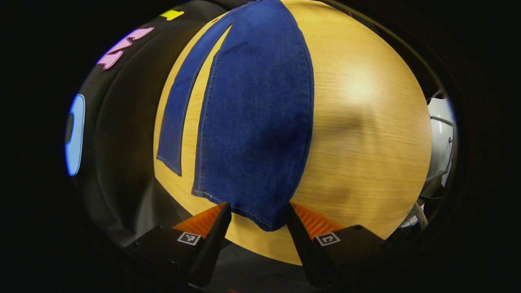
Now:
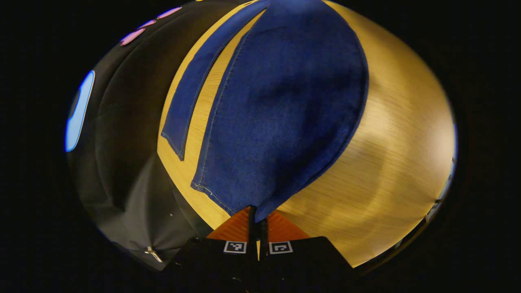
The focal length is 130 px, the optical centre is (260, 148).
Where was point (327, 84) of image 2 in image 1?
[282, 83]
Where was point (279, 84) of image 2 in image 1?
[247, 92]
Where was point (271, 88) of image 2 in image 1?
[241, 96]
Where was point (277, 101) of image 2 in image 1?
[248, 105]
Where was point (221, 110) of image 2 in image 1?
[207, 122]
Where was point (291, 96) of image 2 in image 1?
[257, 99]
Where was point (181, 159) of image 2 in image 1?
[179, 175]
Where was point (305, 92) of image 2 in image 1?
[266, 93]
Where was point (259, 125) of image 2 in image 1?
[238, 126]
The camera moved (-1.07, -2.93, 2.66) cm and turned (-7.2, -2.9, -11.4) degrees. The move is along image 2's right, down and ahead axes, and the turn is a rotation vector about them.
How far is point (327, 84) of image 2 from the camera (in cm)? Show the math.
Same point in image 1: (282, 83)
Lens distortion: too large to triangulate
Depth ≈ 9.3 cm
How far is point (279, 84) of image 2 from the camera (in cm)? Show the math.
Same point in image 1: (247, 92)
Lens distortion: too large to triangulate
Depth ≈ 12.2 cm
